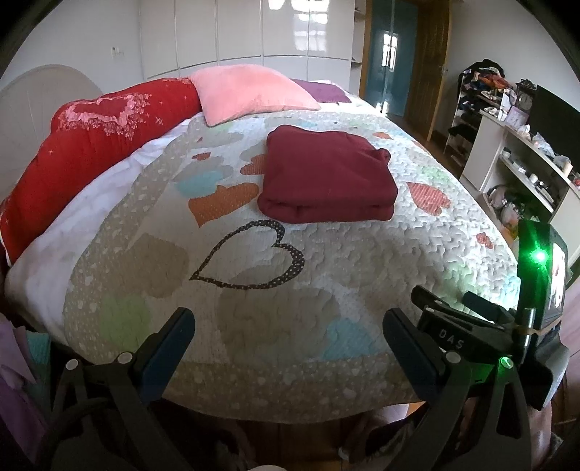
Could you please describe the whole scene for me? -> A bedroom is seen through a wide-angle camera, with a bed covered by a pale patterned quilt that has a dark heart outline on it. A folded maroon garment lies on the quilt, with red and pink pillows toward the edges of the bed. Black gripper parts with green lights show in the foreground, and there are pale cabinets at the back and cluttered shelves on the right.
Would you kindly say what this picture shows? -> It shows a folded maroon garment on a bed with a patterned quilt and pillows, with black gripper parts in the foreground.
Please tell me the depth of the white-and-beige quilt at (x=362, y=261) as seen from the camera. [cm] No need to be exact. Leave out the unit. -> 25
